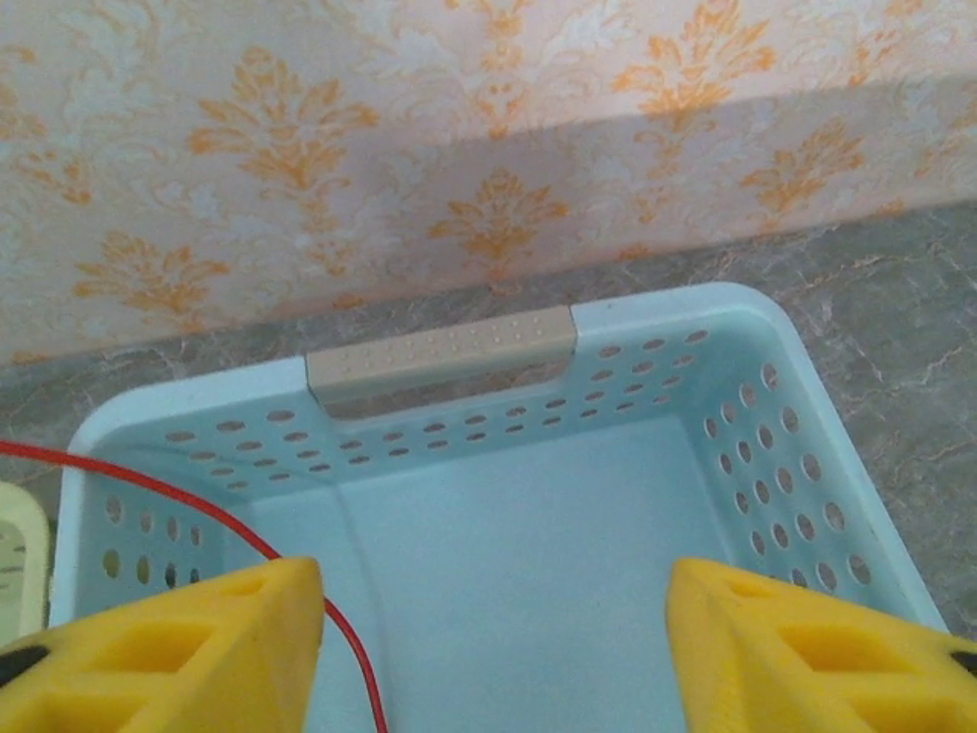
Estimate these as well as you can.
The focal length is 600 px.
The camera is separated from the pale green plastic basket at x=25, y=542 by 150 mm.
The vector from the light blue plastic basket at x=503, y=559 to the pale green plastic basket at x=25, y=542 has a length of 147 mm.
